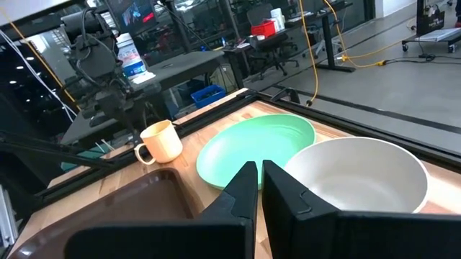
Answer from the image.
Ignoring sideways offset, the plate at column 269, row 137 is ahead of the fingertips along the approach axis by 40.0 cm.
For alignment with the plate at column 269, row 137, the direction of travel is right.
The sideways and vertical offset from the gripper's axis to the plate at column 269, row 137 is 6.7 cm to the right and 14.9 cm down.
